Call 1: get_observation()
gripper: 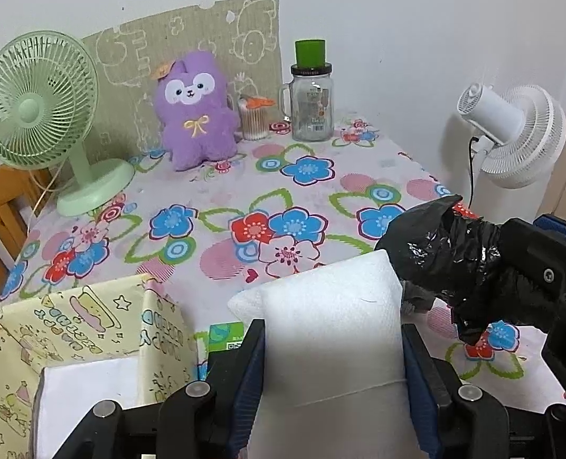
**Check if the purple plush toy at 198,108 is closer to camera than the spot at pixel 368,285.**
no

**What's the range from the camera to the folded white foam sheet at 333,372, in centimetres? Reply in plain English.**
Depth: 9.9 cm.

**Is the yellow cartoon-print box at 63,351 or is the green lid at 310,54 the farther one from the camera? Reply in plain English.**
The green lid is the more distant one.

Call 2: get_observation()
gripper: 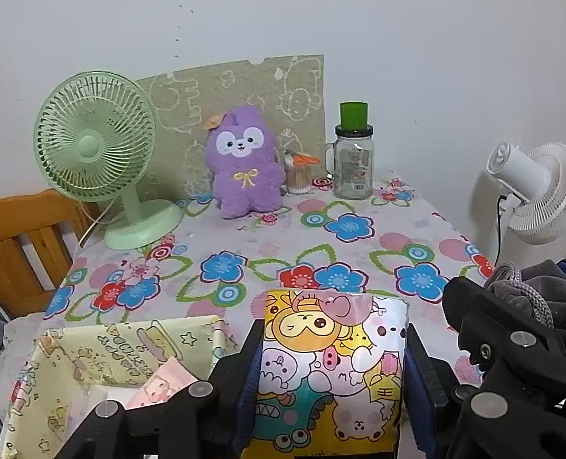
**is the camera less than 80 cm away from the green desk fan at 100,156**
yes

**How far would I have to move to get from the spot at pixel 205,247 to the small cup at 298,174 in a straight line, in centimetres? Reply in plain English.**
My estimate is 24.6 cm.

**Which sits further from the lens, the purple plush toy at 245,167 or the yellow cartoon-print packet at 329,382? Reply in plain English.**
The purple plush toy sits farther back.

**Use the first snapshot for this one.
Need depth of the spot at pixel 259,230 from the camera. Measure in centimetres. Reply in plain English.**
About 40.7 cm.

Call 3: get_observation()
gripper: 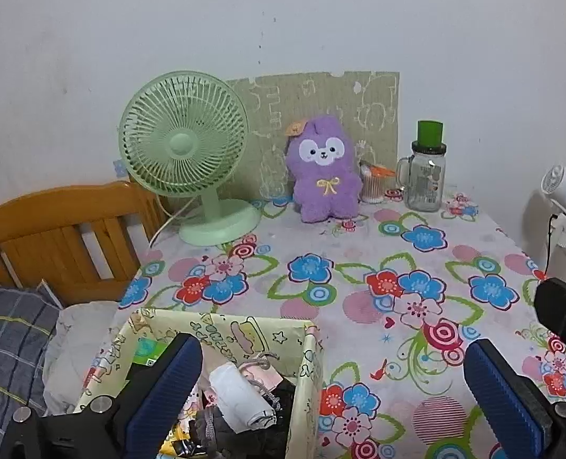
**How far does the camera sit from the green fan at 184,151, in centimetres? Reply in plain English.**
It's 48.8 cm away.

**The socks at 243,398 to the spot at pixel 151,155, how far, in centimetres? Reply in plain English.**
41.0 cm or so.

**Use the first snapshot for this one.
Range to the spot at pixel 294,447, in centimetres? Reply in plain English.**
9.2 cm, roughly.

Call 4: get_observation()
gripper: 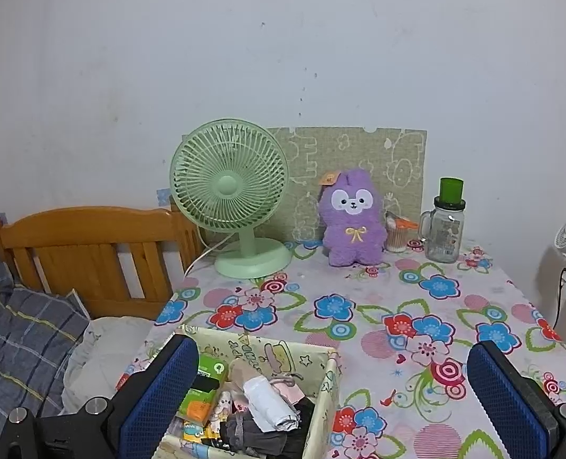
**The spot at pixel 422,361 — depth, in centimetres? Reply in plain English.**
Roughly 41.3 cm from the viewpoint.

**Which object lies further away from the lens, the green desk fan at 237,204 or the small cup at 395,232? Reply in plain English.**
The small cup is deeper.

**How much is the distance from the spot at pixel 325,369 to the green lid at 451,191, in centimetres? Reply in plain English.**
Around 50.5 cm, point to point.

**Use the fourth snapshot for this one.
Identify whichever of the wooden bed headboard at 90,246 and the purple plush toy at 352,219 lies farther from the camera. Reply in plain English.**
the wooden bed headboard

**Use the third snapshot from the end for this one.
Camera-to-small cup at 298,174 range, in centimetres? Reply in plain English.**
Approximately 66.4 cm.

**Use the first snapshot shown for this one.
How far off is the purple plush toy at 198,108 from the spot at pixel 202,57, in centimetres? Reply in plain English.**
They're about 12.4 cm apart.

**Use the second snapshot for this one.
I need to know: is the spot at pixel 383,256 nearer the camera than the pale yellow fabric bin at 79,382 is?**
no

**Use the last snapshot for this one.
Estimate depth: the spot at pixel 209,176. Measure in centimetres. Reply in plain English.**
Somewhere near 56.7 cm.

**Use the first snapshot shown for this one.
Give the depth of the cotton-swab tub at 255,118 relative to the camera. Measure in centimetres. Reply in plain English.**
Roughly 60.1 cm from the viewpoint.

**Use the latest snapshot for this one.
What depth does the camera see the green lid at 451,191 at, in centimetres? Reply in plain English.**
The green lid at 451,191 sits about 62.8 cm away.

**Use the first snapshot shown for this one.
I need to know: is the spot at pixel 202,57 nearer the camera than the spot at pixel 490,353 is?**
no

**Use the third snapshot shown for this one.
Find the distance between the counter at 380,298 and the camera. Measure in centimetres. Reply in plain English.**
Somewhere near 43.9 cm.

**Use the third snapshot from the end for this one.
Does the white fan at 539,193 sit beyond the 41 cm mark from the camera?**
yes

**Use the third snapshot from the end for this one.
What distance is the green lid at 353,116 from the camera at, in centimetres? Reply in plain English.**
Estimated at 56.8 cm.

